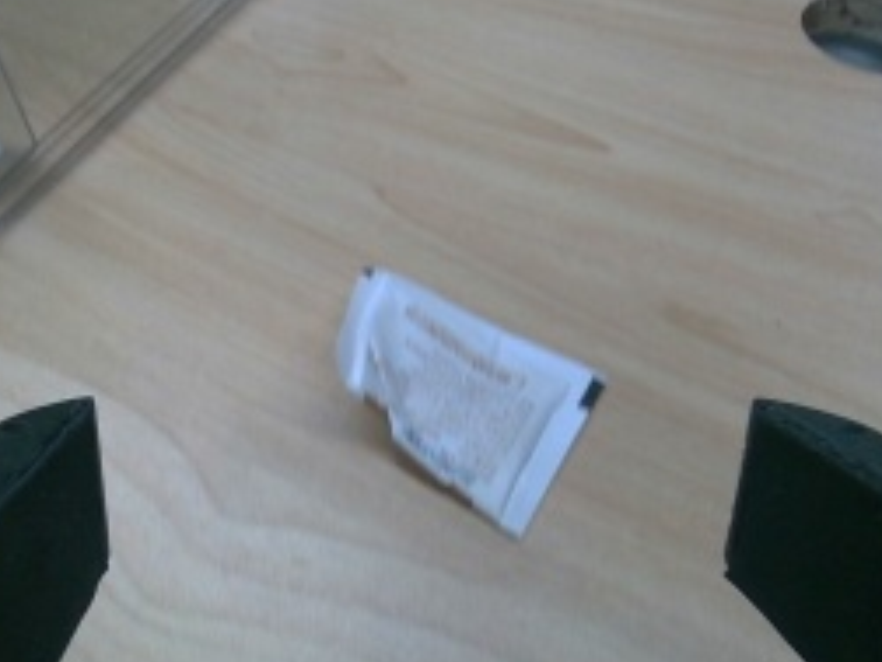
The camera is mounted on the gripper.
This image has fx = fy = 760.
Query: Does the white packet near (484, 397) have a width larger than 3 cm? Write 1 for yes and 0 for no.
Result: 1
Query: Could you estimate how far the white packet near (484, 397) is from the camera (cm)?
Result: 19 cm
